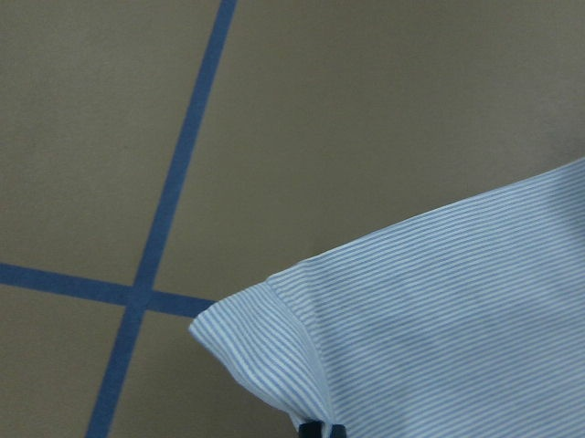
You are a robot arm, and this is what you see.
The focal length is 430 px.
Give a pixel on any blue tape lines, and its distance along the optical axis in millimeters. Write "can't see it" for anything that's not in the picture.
<164, 228>, 225 mm

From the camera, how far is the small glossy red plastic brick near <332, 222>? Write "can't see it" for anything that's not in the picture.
can't see it

